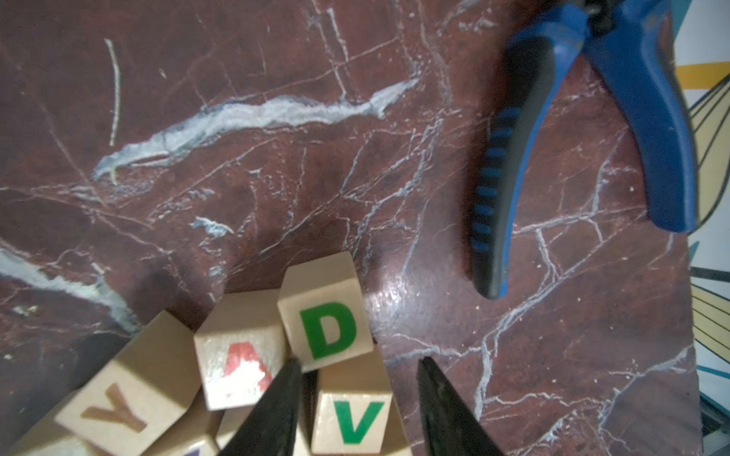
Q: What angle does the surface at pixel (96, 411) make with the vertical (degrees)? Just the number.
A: 89
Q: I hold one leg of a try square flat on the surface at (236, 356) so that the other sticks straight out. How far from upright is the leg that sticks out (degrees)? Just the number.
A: 1
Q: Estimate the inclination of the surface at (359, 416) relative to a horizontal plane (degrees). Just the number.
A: 1
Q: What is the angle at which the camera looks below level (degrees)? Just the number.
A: 73
